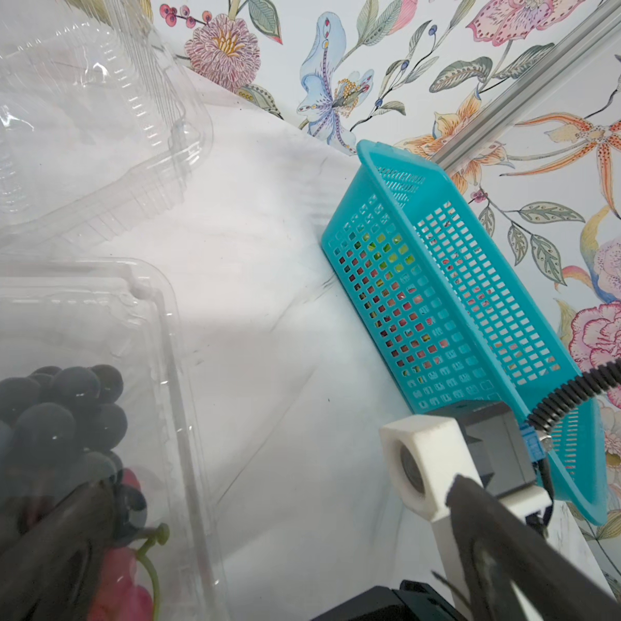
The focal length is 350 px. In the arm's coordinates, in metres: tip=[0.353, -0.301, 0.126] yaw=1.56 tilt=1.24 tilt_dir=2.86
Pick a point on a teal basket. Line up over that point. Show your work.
Teal basket: pixel (464, 337)
Where the gripper would land: (136, 543)
Offset right in the image ≈ 0.198 m
Offset up in the image ≈ 0.135 m
Image right, in the arm's axes = (cos(yaw), sin(yaw)) = (cos(1.56), sin(1.56)) = (0.011, 1.000)
Image up, in the arm's axes = (-sin(yaw), cos(yaw)) = (-1.000, 0.011)
Move = offset right × image right + offset up × image up = 0.198 × (0.011, 1.000) + 0.135 × (-1.000, 0.011) = (-0.133, 0.199) m
Target = tip + move = (0.353, -0.301) + (-0.133, 0.199) = (0.220, -0.102) m
Length of the move = √((-0.133)² + 0.199²) = 0.239 m
Already lined up (within 0.02 m)? 0.239 ≥ 0.02, so no
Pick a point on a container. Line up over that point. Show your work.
Container: pixel (19, 132)
Where the gripper would land: (136, 543)
Offset right in the image ≈ -0.132 m
Offset up in the image ≈ 0.206 m
Image right, in the arm's axes = (cos(yaw), sin(yaw)) = (cos(1.56), sin(1.56)) = (0.011, 1.000)
Image up, in the arm's axes = (-sin(yaw), cos(yaw)) = (-1.000, 0.011)
Move = offset right × image right + offset up × image up = -0.132 × (0.011, 1.000) + 0.206 × (-1.000, 0.011) = (-0.207, -0.130) m
Target = tip + move = (0.353, -0.301) + (-0.207, -0.130) = (0.146, -0.431) m
Length of the move = √((-0.207)² + (-0.130)²) = 0.244 m
Already lined up (within 0.02 m)? 0.244 ≥ 0.02, so no
